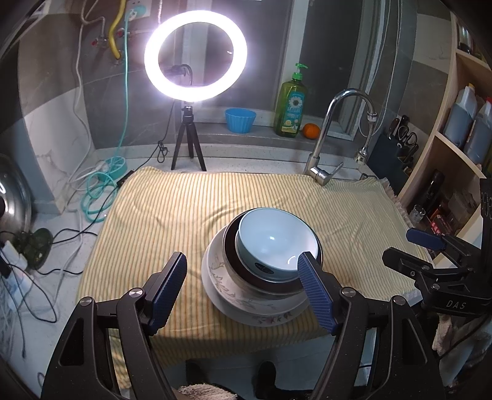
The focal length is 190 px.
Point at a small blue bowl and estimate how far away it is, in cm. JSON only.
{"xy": [240, 120], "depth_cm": 58.0}
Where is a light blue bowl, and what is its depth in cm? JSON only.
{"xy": [276, 242], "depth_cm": 23.3}
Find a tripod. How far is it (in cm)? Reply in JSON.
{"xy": [188, 117], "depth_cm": 46.4}
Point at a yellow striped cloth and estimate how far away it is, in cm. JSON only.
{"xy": [172, 215], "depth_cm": 39.0}
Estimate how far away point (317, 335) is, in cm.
26.7
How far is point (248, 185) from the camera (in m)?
0.501
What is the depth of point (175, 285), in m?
0.091
